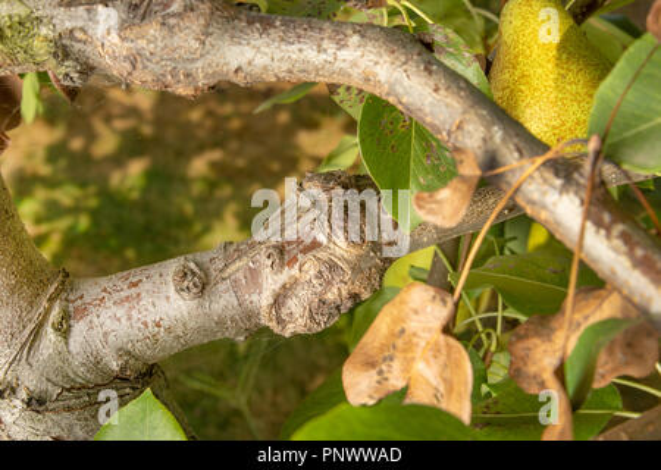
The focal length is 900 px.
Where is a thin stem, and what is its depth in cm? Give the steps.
Pixel: (580, 238)
Opposite edges: (563, 356), (595, 135)
Apparent size = √((595 - 563)² + (356 - 135)²) = 223 px
Physical size ≈ 9.1 cm
Distance = focal length · physical size / apparent size = 900 · 9.1 / 223 = 36.7 cm
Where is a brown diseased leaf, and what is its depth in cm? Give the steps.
Pixel: (551, 354)
Opposite edges: (510, 375), (649, 323)
Apparent size = √((649 - 510)² + (375 - 323)²) = 148 px
Physical size ≈ 6.3 cm
Distance = focal length · physical size / apparent size = 900 · 6.3 / 148 = 38.3 cm
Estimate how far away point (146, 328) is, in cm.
52.7
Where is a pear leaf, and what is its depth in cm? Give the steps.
Pixel: (385, 425)
Opposite edges: (294, 434), (472, 429)
Apparent size = √((472 - 294)² + (434 - 429)²) = 178 px
Physical size ≈ 7.6 cm
Distance = focal length · physical size / apparent size = 900 · 7.6 / 178 = 38.4 cm
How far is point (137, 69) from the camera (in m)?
0.436
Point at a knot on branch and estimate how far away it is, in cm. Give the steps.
Pixel: (188, 279)
Opposite edges: (182, 262), (194, 298)
Apparent size = √((194 - 182)² + (298 - 262)²) = 38 px
Physical size ≈ 2.2 cm
Distance = focal length · physical size / apparent size = 900 · 2.2 / 38 = 52.1 cm
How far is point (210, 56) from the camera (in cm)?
42.9
